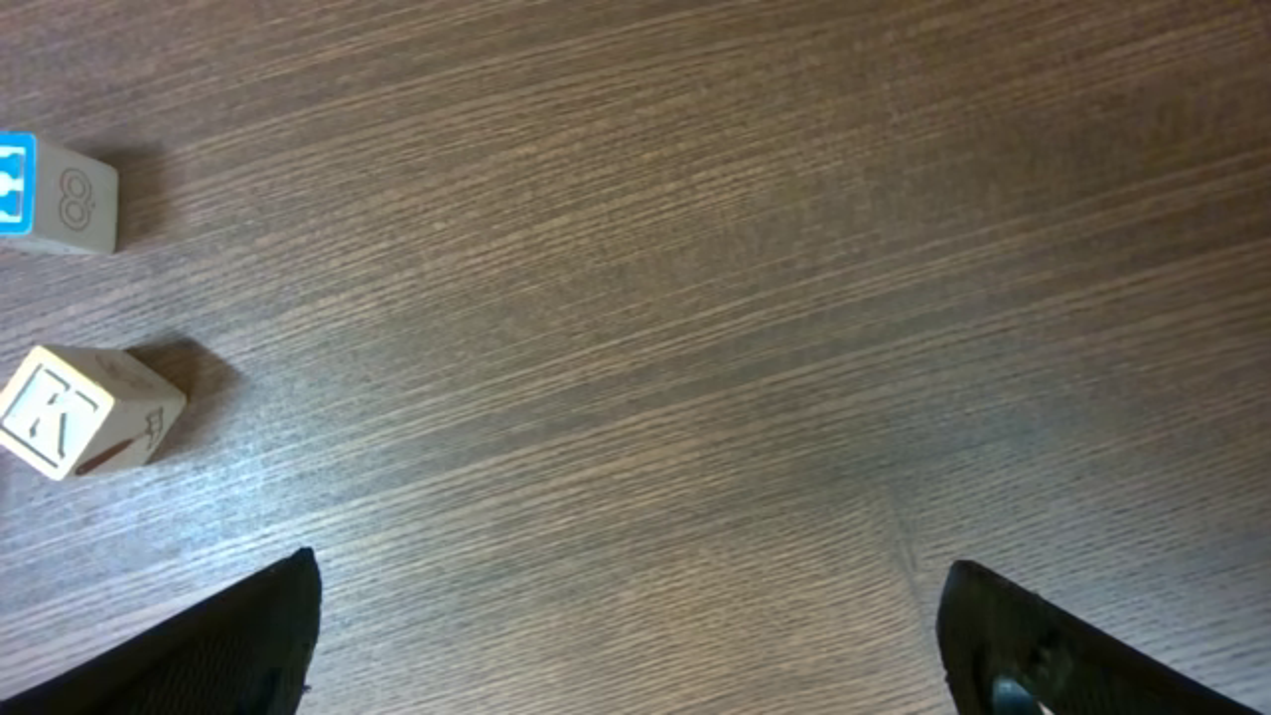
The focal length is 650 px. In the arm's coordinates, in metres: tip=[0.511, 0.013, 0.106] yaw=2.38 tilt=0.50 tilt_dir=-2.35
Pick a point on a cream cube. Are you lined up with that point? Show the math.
Cream cube: pixel (90, 408)
Where the gripper would land: (628, 487)
Gap right in the picture ≈ -0.156 m
Gap up in the picture ≈ 0.026 m
Picture right, in the arm's axes = (cos(yaw), sin(yaw)) = (cos(2.38), sin(2.38)) = (-0.724, 0.690)
Picture up, in the arm's axes = (-sin(yaw), cos(yaw)) = (-0.690, -0.724)
Move = gap right · picture right + gap up · picture up = -0.156 · (-0.724, 0.690) + 0.026 · (-0.690, -0.724) = (0.095, -0.126) m
Target = tip + move = (0.511, 0.013) + (0.095, -0.126) = (0.606, -0.113) m
Length of the move = √(0.095² + (-0.126)²) = 0.158 m
Lined up (within 0.02 m)? 0.158 ≥ 0.02, so no
